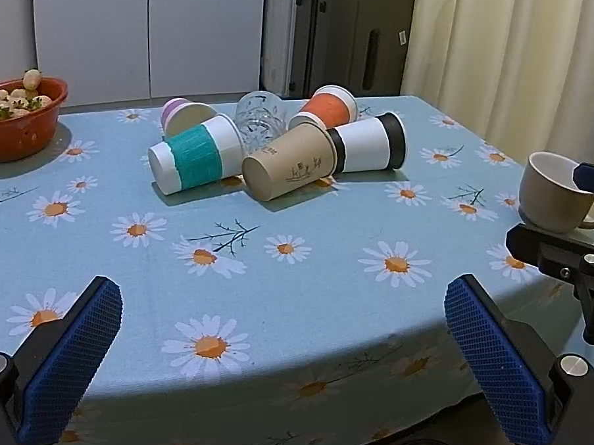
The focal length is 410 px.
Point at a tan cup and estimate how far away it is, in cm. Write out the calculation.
Location: (300, 156)
Endpoints: (244, 179), (332, 142)
Size in the image = sqrt((332 - 244)^2 + (179 - 142)^2) = 95 px
True size: about 10.3 cm
Depth = focal length * true size / size in the image = 410 * 10.3 / 95 = 44.5 cm
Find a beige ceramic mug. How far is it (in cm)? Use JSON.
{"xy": [552, 204], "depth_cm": 38.2}
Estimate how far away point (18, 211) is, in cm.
37.0
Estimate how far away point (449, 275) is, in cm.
34.6
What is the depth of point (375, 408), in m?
0.345
